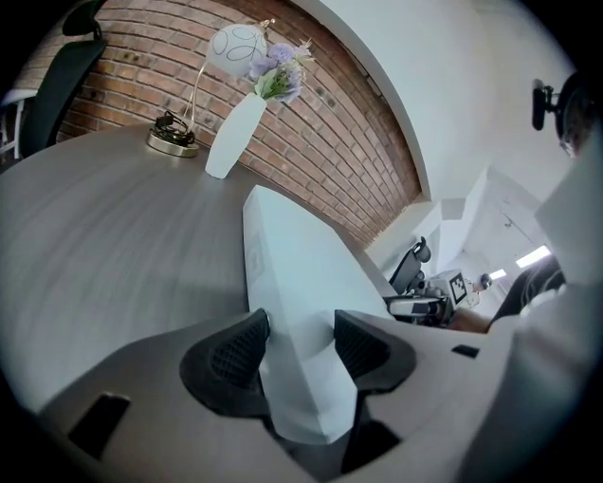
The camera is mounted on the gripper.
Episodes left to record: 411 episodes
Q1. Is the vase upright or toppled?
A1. Upright

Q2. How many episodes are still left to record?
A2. There are 411 episodes left to record.

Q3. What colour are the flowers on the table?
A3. Pale purple

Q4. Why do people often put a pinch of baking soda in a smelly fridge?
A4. Baking soda helps absorb and neutralise unpleasant smells.

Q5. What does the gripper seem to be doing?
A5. Grasping a white box

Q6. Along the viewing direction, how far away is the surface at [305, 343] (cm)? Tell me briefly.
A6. Roughly 8.2 centimetres.

